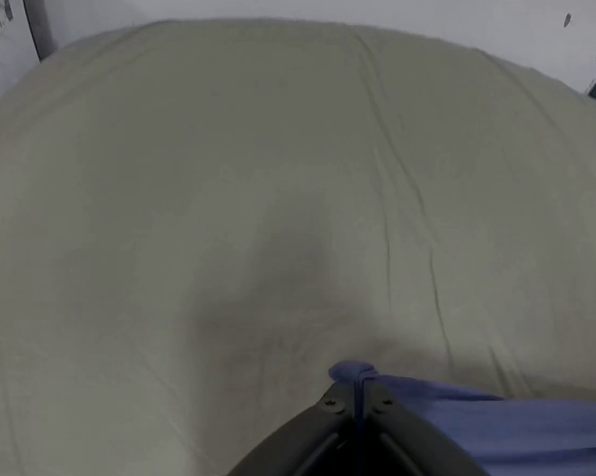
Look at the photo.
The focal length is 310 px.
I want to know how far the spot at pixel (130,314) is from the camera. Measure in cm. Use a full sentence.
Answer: Relative to the camera, the spot at pixel (130,314) sits at a depth of 20.4 centimetres.
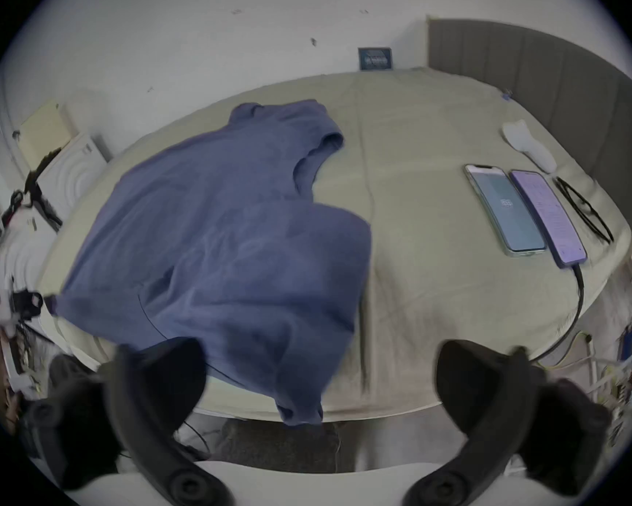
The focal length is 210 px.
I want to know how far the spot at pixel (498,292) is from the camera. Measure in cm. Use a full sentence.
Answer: Relative to the camera, the spot at pixel (498,292) sits at a depth of 13.0 centimetres.
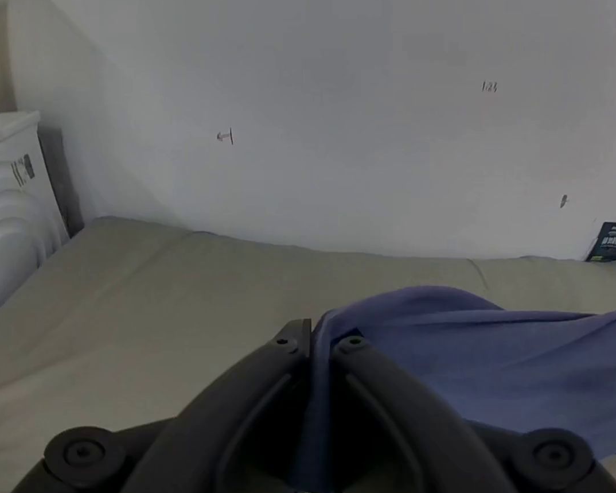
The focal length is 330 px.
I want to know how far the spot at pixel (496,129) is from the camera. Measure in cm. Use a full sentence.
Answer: Relative to the camera, the spot at pixel (496,129) sits at a depth of 67.0 centimetres.
